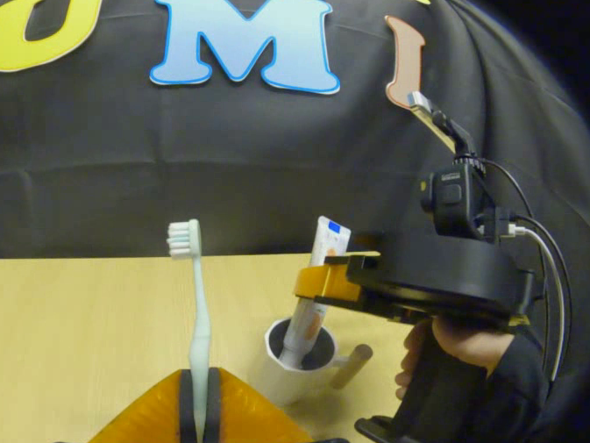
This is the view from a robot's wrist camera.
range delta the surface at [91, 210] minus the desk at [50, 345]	27.3 centimetres
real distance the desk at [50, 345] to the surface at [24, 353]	5.3 centimetres
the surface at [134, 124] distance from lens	50.7 centimetres
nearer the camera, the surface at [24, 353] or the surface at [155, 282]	the surface at [24, 353]
